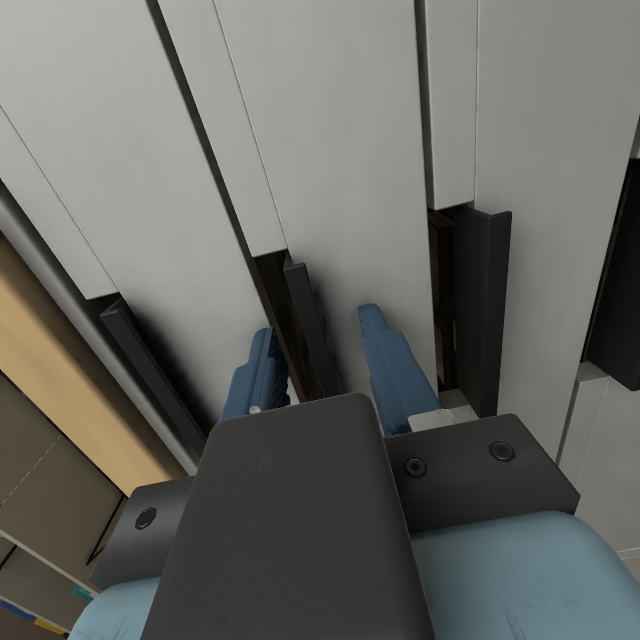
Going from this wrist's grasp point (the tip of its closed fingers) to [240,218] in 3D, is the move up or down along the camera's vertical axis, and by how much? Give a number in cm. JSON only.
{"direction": "up", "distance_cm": 5.3}

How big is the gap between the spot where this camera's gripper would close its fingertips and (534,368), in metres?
0.128

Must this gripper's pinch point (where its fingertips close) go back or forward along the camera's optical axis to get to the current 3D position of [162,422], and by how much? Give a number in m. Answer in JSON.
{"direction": "forward", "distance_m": 0.026}

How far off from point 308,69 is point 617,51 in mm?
109

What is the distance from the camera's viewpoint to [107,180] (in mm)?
117

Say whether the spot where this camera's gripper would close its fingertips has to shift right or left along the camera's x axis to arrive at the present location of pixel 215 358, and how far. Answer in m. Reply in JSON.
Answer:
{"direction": "left", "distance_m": 0.057}

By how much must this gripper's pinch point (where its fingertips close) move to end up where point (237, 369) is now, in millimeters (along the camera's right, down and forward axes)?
(-36, 11, -32)

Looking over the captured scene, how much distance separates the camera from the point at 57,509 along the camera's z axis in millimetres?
1021

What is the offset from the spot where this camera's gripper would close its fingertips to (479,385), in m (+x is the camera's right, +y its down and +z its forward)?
(0.086, 0.026, 0.004)

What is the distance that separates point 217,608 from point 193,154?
0.429ft

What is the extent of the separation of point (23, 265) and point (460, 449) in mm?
182

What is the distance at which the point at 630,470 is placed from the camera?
0.758ft

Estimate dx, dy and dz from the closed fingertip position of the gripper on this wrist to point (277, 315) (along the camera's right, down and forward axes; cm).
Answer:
(-2.9, -1.3, 4.4)

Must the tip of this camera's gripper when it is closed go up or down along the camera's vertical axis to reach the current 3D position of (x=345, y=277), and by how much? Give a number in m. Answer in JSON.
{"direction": "up", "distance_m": 0.030}

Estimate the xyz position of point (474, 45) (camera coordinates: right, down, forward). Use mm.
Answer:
(53, -94, 102)

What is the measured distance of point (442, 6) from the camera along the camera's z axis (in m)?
0.097

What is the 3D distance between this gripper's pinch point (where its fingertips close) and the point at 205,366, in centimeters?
6.6

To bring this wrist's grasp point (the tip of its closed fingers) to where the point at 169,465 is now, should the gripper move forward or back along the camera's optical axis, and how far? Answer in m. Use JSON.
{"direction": "forward", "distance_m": 0.036}

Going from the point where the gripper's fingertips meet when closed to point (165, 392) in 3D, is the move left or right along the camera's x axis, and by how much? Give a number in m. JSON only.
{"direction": "left", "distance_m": 0.079}

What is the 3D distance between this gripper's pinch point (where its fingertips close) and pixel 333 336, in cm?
0.7
